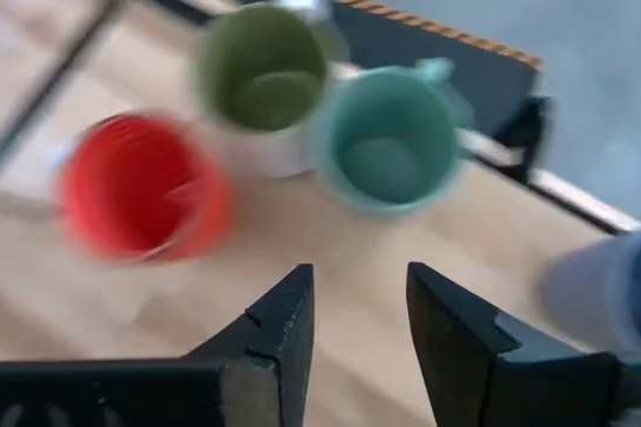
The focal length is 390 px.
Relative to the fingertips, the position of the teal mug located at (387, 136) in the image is higher.
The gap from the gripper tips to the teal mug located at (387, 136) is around 21.9 centimetres.
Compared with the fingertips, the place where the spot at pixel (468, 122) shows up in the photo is higher.
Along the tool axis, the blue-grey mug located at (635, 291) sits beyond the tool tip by 16.0 centimetres.
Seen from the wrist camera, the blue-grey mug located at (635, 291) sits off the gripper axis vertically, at 10.4 centimetres down.
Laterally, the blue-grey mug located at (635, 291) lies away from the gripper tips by 22.8 centimetres right.
